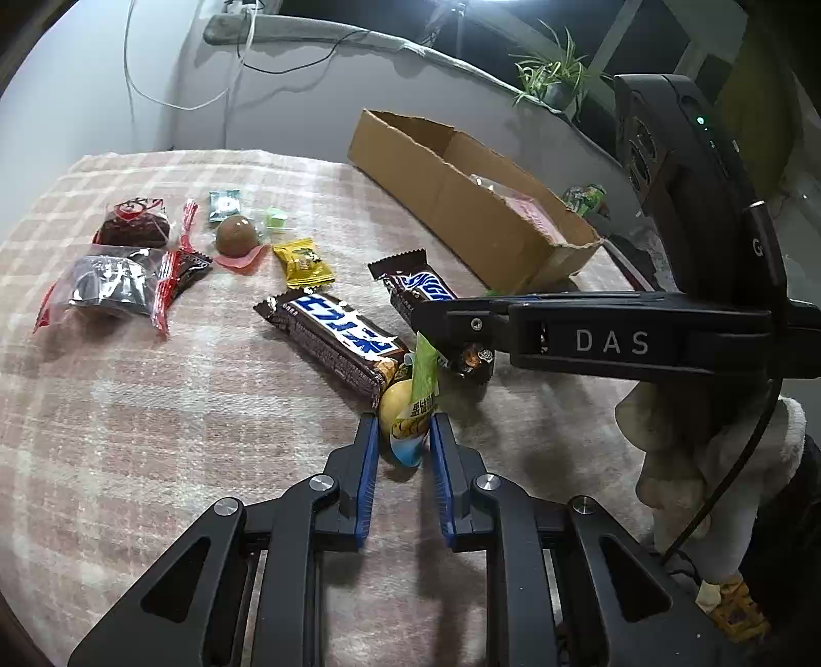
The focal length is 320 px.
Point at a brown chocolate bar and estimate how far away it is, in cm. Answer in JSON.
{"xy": [366, 355], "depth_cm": 12.6}
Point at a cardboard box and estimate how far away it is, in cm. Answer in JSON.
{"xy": [420, 160], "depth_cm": 23.5}
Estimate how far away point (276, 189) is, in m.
0.227
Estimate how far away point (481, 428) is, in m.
0.152
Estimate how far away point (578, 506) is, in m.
0.066
